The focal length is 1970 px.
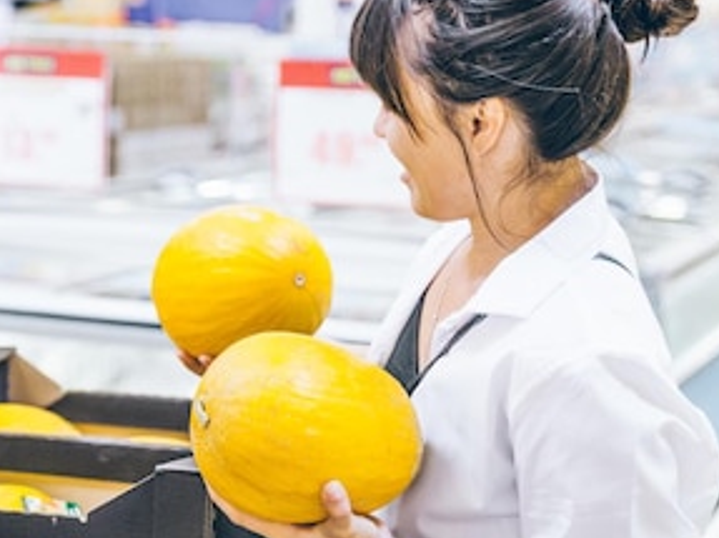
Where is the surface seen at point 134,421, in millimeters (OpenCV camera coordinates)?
(-250, 170, 2181)

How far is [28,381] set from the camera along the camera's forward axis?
87.3 inches

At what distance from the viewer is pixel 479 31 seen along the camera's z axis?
4.99 ft

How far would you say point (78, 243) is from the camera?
3.97 m

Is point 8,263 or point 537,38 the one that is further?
point 8,263

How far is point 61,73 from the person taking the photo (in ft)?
14.7

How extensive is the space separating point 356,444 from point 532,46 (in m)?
0.34

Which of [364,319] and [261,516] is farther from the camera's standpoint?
[364,319]

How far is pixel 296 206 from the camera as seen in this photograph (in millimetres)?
4386

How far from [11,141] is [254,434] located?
3.23 m

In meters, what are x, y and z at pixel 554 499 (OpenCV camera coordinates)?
(0.15, 0.17, 1.49)

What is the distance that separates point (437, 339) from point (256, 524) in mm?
249

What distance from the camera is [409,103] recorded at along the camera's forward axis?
1.56m

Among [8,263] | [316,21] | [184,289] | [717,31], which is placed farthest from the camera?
[717,31]

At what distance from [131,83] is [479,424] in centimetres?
493

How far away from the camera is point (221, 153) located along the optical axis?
663 centimetres

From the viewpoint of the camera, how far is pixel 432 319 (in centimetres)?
171

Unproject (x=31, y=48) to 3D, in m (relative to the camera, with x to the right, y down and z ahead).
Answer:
(-0.77, -0.52, 4.58)

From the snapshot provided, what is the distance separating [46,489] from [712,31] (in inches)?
354

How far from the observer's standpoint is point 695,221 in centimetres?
439

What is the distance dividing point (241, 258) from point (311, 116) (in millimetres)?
2205

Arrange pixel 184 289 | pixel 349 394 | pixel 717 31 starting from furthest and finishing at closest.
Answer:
pixel 717 31 > pixel 184 289 > pixel 349 394

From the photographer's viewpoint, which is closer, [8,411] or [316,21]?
[8,411]
